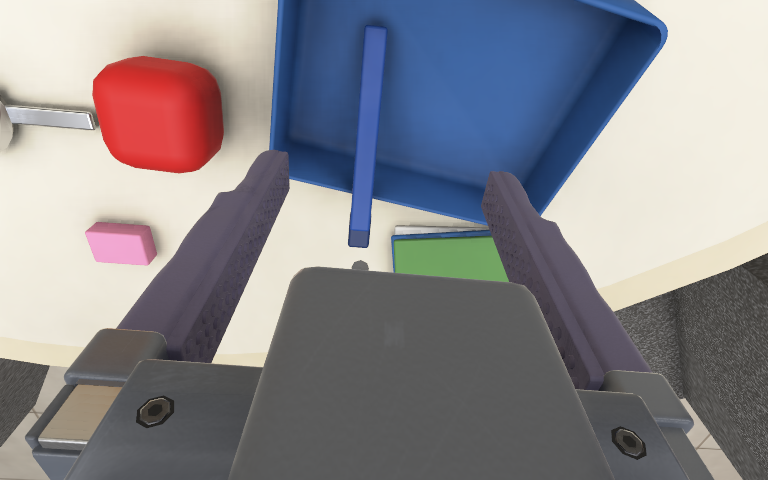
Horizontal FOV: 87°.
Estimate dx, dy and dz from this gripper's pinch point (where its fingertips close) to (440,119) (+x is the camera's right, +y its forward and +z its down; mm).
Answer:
(36, 102, -55)

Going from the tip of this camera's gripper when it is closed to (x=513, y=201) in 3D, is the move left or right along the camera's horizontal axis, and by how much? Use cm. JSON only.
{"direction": "right", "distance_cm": 4.4}

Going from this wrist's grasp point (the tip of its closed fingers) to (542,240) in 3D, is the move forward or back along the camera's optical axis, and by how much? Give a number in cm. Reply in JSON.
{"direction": "back", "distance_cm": 4.6}

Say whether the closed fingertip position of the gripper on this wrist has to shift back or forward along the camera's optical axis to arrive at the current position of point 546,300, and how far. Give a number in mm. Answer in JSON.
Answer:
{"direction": "back", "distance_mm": 63}

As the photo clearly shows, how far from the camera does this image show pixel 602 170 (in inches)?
11.89

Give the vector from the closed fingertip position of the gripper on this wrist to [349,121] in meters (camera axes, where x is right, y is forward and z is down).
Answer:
(-0.025, 0.107, -0.055)

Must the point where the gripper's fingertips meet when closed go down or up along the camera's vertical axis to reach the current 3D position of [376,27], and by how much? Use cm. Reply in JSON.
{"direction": "up", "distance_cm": 9.1}

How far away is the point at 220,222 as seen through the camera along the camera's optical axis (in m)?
0.11

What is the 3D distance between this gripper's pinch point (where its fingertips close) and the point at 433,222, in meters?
0.17

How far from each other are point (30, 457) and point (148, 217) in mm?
2476

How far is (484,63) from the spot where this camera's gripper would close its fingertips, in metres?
0.12

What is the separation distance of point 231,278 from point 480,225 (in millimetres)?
255

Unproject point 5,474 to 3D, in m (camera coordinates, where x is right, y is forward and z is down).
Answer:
(-1.915, 2.045, 1.186)

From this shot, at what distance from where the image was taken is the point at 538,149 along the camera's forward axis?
28.0 cm

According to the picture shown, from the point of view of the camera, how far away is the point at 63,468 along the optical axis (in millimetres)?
62

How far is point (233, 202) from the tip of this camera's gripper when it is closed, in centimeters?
6.6

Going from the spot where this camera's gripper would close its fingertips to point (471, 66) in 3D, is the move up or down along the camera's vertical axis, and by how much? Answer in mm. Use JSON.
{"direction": "up", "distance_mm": 80}

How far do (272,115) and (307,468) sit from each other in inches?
8.77

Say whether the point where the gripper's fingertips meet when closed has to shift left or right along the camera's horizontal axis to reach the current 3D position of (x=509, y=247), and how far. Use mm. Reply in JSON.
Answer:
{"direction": "right", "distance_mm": 39}

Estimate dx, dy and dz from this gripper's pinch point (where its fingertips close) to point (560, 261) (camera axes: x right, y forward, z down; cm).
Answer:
(4.7, -5.4, 3.1)
